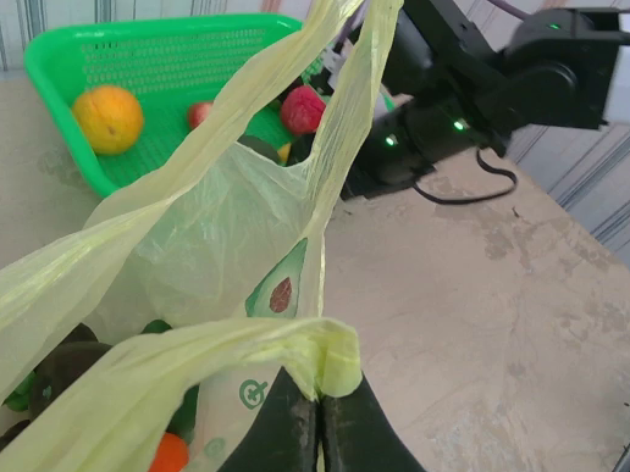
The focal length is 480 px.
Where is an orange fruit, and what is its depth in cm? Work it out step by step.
Pixel: (109, 115)
Opposite edges: (94, 88), (128, 149)
Size in pixels = √((128 − 94)² + (149 − 88)²) = 70 px
Actual size ≈ 7.0 cm
Distance = focal length × actual size / size in pixels = 480 × 7.0 / 70 = 48.0 cm
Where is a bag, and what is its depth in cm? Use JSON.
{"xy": [195, 249], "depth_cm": 29.4}
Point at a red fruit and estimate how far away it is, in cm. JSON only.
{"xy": [304, 106], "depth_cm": 60.2}
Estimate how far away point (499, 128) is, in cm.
31.9
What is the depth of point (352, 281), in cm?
52.0
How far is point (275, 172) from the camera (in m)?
0.27
